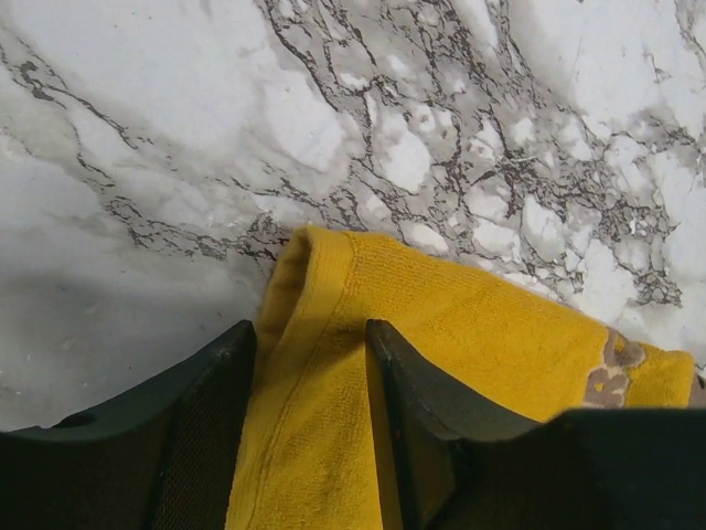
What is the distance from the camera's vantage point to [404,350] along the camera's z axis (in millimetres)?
116

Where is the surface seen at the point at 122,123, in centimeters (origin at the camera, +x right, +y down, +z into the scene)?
(-6.1, -3.8, 12.4)

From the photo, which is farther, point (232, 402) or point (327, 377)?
point (327, 377)

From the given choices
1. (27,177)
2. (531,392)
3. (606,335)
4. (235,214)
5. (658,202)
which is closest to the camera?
(27,177)

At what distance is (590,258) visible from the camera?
0.26m

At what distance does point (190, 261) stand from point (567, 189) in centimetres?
18.7

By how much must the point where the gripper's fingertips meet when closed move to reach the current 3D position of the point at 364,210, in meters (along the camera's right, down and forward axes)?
(0.018, -0.040, 0.023)

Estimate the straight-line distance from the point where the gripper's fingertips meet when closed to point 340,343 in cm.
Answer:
1.5

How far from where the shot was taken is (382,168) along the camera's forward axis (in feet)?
0.57

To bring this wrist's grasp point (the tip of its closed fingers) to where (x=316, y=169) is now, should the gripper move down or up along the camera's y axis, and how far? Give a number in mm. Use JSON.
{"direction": "up", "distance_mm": 52}

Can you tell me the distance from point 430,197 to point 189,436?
0.435 feet

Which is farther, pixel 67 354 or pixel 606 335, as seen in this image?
pixel 606 335

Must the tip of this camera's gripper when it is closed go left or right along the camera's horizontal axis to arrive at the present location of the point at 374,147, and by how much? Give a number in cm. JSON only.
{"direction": "right", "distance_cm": 2.2}

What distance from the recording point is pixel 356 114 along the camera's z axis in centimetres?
16.6

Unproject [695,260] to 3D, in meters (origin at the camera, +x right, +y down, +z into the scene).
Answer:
(0.232, -0.003, 0.333)

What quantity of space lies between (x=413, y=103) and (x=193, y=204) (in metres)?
0.09

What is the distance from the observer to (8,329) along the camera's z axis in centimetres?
11.4

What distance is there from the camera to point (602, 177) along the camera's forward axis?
10.08 inches

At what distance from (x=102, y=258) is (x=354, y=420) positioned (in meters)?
0.10

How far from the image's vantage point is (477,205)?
204 millimetres

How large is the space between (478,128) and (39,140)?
157mm

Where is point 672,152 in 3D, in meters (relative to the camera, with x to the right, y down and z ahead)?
(0.193, -0.068, 0.297)

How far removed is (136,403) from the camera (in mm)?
80

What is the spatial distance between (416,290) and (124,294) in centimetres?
9.5

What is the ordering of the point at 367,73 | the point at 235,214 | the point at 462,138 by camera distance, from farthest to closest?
the point at 462,138, the point at 367,73, the point at 235,214

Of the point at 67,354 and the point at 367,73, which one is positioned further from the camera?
the point at 367,73

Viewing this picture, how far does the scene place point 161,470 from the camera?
0.236 ft
